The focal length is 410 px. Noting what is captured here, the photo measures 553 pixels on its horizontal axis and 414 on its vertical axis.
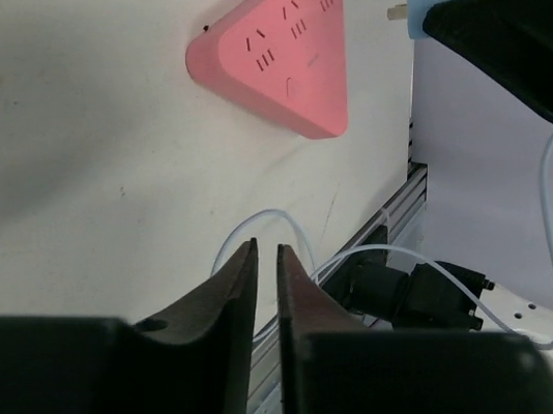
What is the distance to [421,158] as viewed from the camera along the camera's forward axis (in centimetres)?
68.6

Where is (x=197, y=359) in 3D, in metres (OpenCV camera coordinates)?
(-0.010, 0.019, 0.051)

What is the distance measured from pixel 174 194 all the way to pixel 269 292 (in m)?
0.15

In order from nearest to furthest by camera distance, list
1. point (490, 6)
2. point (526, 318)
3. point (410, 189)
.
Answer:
1. point (490, 6)
2. point (526, 318)
3. point (410, 189)

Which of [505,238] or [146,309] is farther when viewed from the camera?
[505,238]

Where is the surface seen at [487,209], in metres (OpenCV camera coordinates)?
(0.348, 0.004, 0.660)

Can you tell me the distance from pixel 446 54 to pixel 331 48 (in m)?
0.37

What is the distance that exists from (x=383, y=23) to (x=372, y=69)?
0.06 metres

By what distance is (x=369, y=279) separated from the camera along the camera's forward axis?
1.553 ft

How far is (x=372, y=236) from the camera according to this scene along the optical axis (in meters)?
0.54

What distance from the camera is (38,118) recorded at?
18.4cm

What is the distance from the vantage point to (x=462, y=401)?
3.0 cm

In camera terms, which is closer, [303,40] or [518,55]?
[518,55]

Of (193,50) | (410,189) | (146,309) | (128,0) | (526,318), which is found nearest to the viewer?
(128,0)

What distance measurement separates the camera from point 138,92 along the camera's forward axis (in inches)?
8.75

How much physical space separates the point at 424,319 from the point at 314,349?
427 mm

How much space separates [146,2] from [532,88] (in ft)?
0.65

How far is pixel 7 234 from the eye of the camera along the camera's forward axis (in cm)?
18.4

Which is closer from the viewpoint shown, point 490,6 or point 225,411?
point 225,411

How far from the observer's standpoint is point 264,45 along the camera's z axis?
0.25m

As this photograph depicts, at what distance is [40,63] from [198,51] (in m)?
0.08

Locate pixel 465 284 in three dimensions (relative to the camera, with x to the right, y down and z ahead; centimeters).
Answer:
(19.7, 8.1, 41.8)

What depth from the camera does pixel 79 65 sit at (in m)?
0.19
